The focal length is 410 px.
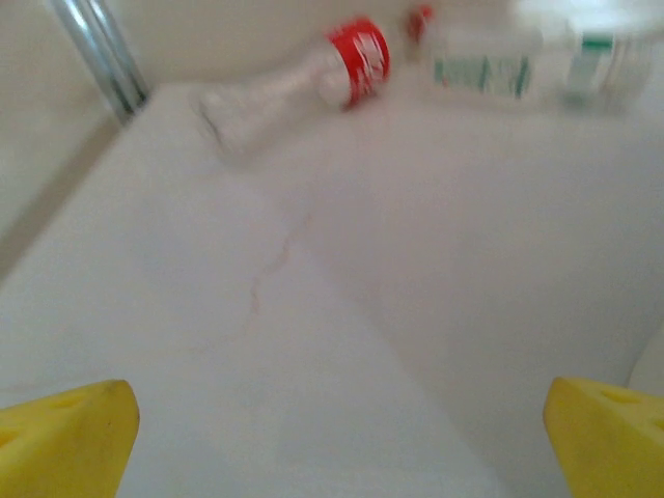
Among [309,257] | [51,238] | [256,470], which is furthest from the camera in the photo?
[51,238]

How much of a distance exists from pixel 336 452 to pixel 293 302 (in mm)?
84

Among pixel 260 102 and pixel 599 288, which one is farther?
pixel 260 102

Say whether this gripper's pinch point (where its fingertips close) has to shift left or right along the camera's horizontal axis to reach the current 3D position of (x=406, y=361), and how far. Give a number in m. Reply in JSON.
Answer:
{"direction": "right", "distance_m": 0.034}

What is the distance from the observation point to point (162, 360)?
215 mm

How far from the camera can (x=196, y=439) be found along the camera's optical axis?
0.604 ft

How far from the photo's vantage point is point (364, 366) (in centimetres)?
19.7

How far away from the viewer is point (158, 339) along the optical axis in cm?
22.4

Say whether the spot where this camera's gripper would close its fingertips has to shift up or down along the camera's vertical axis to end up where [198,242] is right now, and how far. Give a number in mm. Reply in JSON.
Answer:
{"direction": "up", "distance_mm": 39}

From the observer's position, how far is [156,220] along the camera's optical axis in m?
0.295

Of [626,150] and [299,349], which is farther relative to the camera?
[626,150]

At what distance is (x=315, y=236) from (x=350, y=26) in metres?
0.188

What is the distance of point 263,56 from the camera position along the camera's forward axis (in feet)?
1.429

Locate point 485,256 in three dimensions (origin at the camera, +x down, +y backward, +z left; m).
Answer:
(0.005, -0.231, -0.087)

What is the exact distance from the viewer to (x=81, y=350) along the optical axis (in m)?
0.226

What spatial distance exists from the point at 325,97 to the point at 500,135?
144 mm

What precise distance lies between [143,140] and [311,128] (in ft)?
0.525

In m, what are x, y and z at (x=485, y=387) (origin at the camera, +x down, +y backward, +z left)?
(0.062, -0.182, -0.068)

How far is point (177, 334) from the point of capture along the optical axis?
22.4cm

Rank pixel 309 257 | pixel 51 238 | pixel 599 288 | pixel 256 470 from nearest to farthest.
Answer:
pixel 256 470, pixel 599 288, pixel 309 257, pixel 51 238

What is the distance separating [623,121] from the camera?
296mm

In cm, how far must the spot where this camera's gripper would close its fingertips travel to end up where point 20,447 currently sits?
5.9

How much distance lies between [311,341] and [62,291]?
6.76 inches

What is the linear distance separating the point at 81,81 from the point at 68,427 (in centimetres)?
45.4

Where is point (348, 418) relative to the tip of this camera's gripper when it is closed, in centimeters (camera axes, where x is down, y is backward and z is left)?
(4.1, -8.8, -0.5)

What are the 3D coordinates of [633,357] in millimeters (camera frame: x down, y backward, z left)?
(49, -182, -135)

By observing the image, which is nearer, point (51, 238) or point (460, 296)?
point (460, 296)
